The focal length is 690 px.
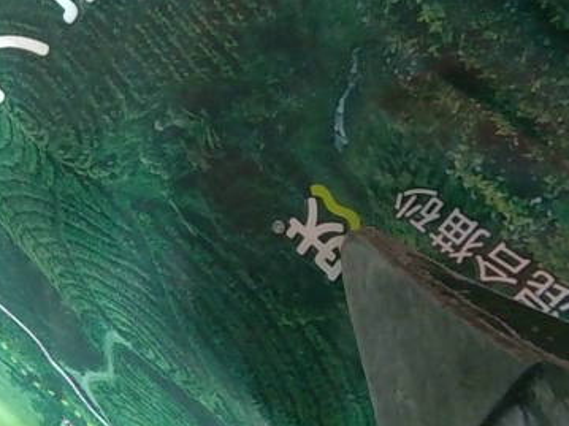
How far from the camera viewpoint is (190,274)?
0.147m

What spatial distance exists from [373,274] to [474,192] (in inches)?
1.20

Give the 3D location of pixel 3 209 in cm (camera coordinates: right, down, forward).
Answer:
(-6.8, 0.0, 15.7)

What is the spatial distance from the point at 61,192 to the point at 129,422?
0.201 feet

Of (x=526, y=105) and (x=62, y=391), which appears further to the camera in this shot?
(x=62, y=391)

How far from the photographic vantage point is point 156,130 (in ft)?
0.484

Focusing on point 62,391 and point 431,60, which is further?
point 62,391

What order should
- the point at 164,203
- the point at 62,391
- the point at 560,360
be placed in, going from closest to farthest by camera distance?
the point at 560,360 → the point at 164,203 → the point at 62,391

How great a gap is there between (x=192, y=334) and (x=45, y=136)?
56 mm

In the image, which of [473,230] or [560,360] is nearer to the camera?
[560,360]

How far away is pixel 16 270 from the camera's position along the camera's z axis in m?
0.164

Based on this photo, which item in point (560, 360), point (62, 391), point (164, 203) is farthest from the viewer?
point (62, 391)

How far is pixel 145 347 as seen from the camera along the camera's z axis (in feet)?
0.507

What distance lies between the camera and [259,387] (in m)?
0.149

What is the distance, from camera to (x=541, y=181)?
14.7cm

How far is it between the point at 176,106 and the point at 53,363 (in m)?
0.080

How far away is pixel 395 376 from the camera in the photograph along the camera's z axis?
125 millimetres

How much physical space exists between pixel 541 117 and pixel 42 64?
0.364 feet

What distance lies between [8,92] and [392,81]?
0.089 meters

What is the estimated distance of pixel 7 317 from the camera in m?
0.175

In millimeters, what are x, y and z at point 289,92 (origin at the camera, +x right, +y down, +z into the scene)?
(1, -27, 153)

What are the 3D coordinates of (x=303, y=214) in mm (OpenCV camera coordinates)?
(3, 0, 155)

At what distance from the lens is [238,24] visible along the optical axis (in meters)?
0.148
